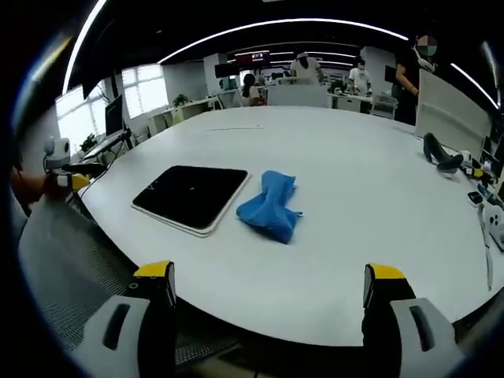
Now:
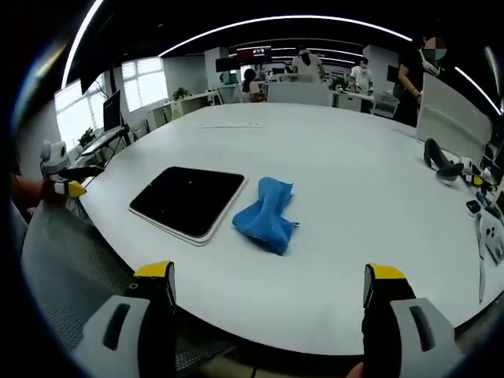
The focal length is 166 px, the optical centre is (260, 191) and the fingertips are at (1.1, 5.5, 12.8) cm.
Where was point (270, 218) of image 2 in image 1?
[274, 208]
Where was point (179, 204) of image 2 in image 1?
[183, 199]
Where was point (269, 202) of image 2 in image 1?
[272, 193]
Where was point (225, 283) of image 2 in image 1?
[229, 274]
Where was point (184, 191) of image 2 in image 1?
[187, 188]
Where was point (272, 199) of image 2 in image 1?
[276, 191]
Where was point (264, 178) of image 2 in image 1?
[268, 171]
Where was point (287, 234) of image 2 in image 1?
[292, 222]
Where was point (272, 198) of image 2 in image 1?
[276, 190]
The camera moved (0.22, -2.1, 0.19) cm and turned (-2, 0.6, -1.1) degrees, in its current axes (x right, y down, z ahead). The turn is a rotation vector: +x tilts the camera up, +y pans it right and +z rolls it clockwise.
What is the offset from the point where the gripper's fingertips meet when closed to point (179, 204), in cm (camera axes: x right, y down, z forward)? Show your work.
In image 1: (183, 199)
Lens distortion: too large to triangulate
Estimated depth ≈ 26.8 cm
Right of the camera ≈ -14.2 cm
Down from the camera ≈ 2.2 cm
Offset = (right, down, depth) − fingertips = (-14.2, 2.2, 26.8) − (1.1, 5.5, 12.8) = (-15.3, -3.3, 14.0) cm
Between the fingers? no
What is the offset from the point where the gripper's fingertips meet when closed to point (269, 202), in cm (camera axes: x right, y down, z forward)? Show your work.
In image 1: (272, 193)
Lens distortion: small
With the camera's turn undone = (272, 193) rotated by (2, -0.6, 1.1) degrees = (270, 187)
Shift in y = 187 − 202 = -15 px
Pixels from centre = 187 − 191 = -4 px
Depth = (focal length × move down − pixels from centre × move ahead) ÷ shift = (166 × (-2.1) − (-4) × 0.19) ÷ (-15) = (-348.6 − (-0.76)) ÷ (-15) = -347.84 ÷ (-15) = 23.2 cm
Right of the camera = (x − centre x) × depth ÷ focal length = (269 − 260) × 23.2 ÷ 166 = 1.3 cm
Down from the camera = (y − centre y) × depth ÷ focal length = (202 − 191) × 23.2 ÷ 166 = 1.5 cm
Offset = (right, down, depth) − fingertips = (1.3, 1.5, 23.2) − (1.1, 5.5, 12.8) = (0.2, -4.0, 10.4) cm
Between the fingers? no
